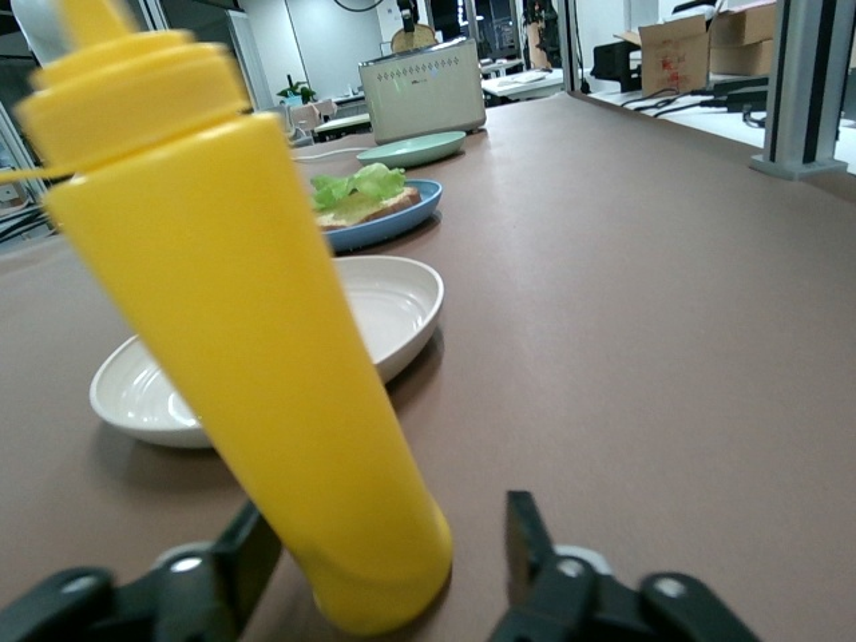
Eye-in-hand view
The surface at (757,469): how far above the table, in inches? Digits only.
0.0
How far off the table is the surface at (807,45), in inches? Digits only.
3.8
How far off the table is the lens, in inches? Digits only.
5.3
